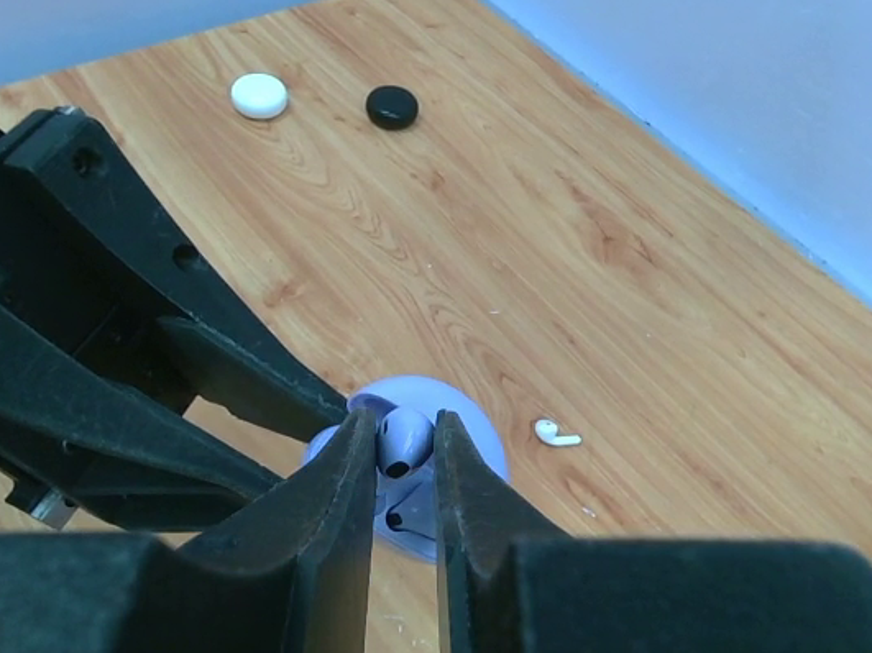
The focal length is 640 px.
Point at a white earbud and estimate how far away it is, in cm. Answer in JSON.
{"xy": [546, 429], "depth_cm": 43.7}
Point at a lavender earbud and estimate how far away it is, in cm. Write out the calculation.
Location: (408, 430)
Edges: (405, 407), (405, 473)
Size in the image = 473 - 407 = 66 px
Real size ≈ 1.4 cm
Depth = focal length · real size / size in the image = 640 · 1.4 / 66 = 13.6 cm
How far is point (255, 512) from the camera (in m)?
0.088
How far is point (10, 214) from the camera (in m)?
0.148
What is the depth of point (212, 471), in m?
0.158
